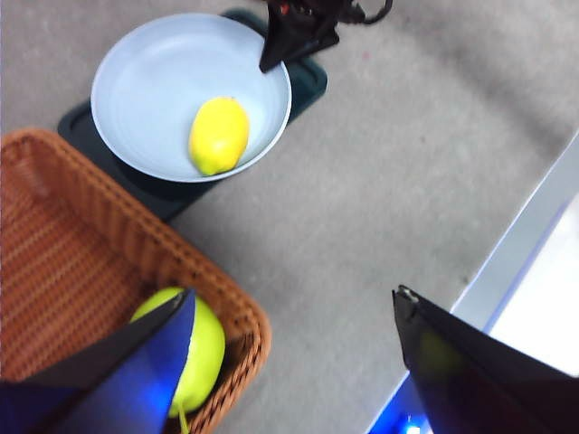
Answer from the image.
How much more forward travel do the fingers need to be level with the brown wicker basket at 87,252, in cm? 23.5 centimetres in the pointing direction.
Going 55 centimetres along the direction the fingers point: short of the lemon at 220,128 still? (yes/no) No.
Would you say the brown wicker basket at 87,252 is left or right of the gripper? left
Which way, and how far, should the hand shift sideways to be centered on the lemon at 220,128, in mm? Roughly 73 millimetres left for the lemon at 220,128.
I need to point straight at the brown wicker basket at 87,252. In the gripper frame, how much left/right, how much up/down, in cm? Go 19.1 centimetres left and 9.0 centimetres down.
